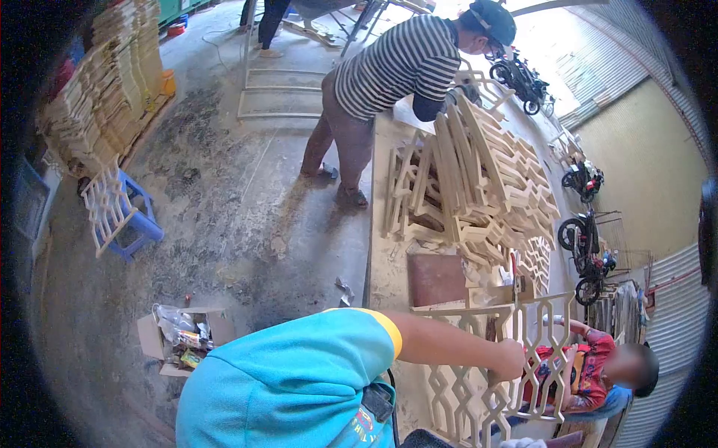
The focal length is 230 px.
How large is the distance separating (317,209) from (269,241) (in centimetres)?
38.1

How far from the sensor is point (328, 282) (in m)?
1.373

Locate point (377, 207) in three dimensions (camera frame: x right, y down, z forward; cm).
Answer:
(3.4, -8.3, 68.1)

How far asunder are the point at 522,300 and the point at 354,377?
0.731 meters

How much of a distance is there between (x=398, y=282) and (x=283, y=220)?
0.991 metres

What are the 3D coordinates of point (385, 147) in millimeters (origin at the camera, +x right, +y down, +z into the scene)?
(68, -310, 762)

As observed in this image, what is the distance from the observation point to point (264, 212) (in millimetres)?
1342

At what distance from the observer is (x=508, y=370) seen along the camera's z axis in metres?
0.291

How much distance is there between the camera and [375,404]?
0.191 m

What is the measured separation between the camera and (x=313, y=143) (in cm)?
129.5

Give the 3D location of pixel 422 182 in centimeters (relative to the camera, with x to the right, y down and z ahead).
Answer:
(16.5, -15.2, 63.9)

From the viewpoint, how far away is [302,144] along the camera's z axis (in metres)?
1.602

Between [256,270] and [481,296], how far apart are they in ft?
3.799

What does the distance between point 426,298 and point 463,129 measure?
0.475 metres

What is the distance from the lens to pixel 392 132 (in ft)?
2.656

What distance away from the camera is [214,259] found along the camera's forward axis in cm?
113.2

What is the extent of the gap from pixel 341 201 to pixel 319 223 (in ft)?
0.744

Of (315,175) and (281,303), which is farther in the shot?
(315,175)

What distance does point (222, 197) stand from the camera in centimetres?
125.0
